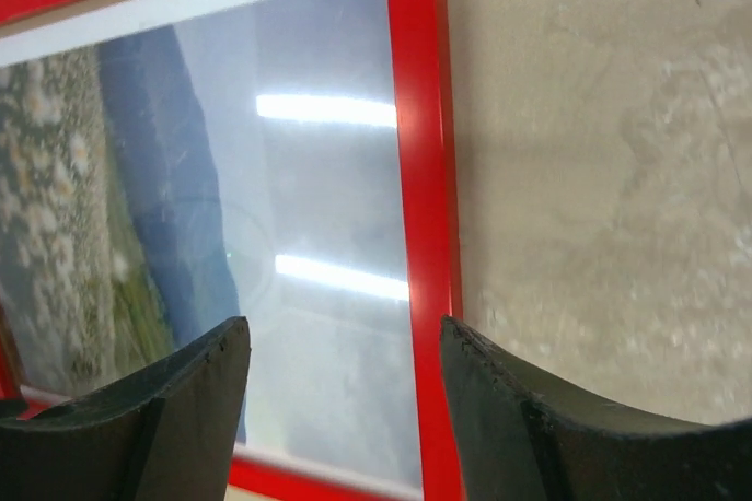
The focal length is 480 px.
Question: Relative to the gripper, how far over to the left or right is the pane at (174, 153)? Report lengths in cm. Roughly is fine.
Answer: Roughly 10 centimetres to the left.

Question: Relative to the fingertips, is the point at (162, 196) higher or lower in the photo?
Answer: In the photo, the point at (162, 196) appears higher than the fingertips.

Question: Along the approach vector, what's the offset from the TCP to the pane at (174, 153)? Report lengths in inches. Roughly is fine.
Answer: Estimated 6 inches.

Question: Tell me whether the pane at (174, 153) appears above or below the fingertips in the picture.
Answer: In the picture, the pane at (174, 153) is above the fingertips.

